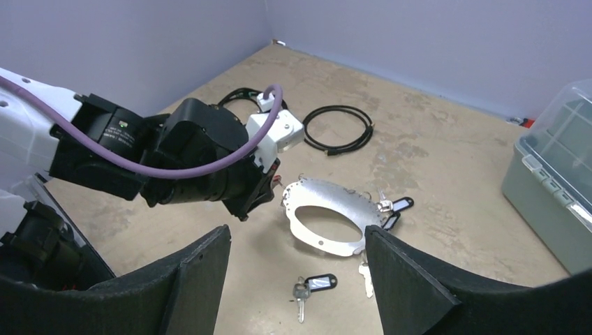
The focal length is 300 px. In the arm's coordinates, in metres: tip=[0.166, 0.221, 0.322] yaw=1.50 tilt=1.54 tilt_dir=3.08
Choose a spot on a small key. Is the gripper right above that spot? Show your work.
Small key: pixel (301, 292)
Spot straight below the gripper: below the image
Offset right in the image ≈ -0.029 m
Offset up in the image ≈ 0.079 m
Image right, in the arm's axes = (cos(yaw), sin(yaw)) = (cos(1.50), sin(1.50)) = (0.071, 0.997)
Image up, in the arm's axes = (-sin(yaw), cos(yaw)) = (-0.997, 0.071)
Move = offset right × image right + offset up × image up = -0.029 × (0.071, 0.997) + 0.079 × (-0.997, 0.071) = (-0.081, -0.023) m
New position = tip + move = (0.166, 0.221) + (-0.081, -0.023) = (0.085, 0.198) m
Length of the move = √((-0.081)² + (-0.023)²) = 0.084 m
Lined up (within 0.02 m)? 0.084 ≥ 0.02, so no
